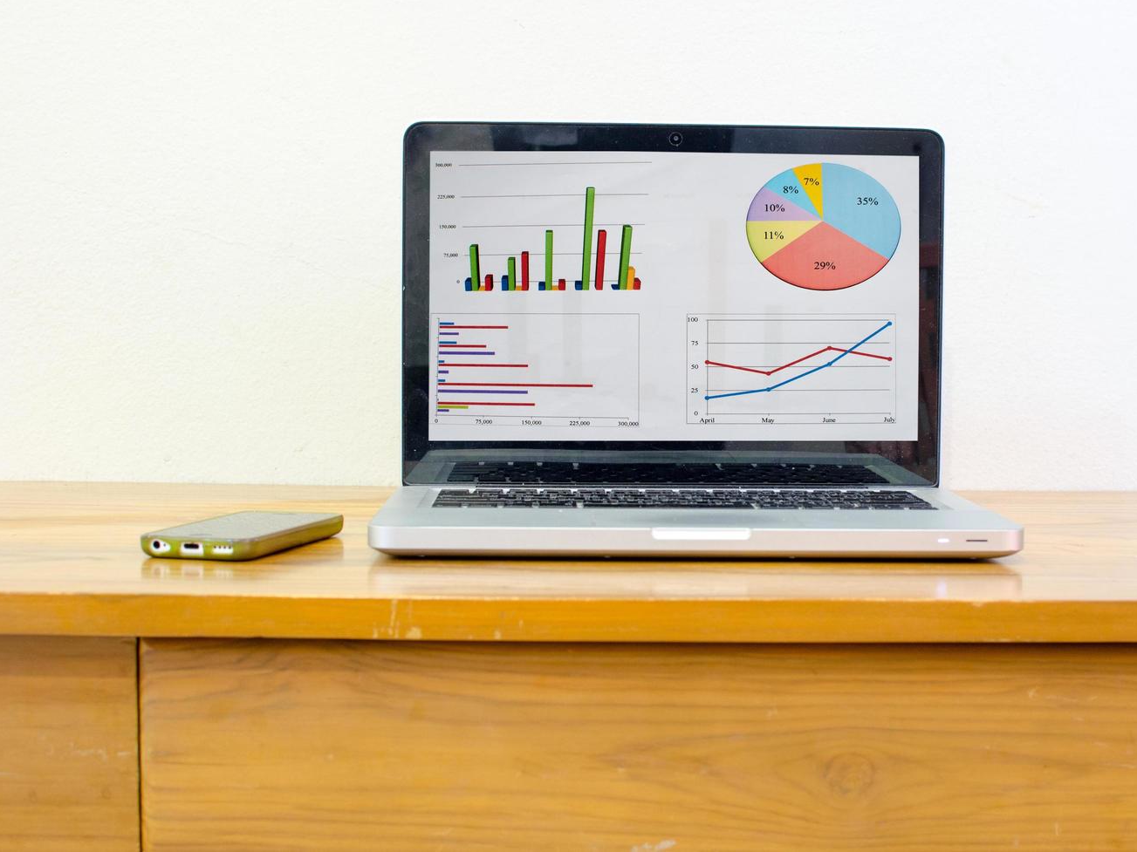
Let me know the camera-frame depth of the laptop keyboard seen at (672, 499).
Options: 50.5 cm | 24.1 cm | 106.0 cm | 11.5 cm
50.5 cm
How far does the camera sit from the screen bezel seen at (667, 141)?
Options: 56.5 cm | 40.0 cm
56.5 cm
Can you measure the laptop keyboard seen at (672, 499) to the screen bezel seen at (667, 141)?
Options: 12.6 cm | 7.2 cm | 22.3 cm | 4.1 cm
22.3 cm
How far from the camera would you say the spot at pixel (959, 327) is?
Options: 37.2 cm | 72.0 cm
72.0 cm
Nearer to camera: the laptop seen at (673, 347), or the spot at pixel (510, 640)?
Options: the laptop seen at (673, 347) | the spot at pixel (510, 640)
the spot at pixel (510, 640)
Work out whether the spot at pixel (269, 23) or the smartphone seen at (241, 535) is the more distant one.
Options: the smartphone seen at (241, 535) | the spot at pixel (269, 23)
the spot at pixel (269, 23)
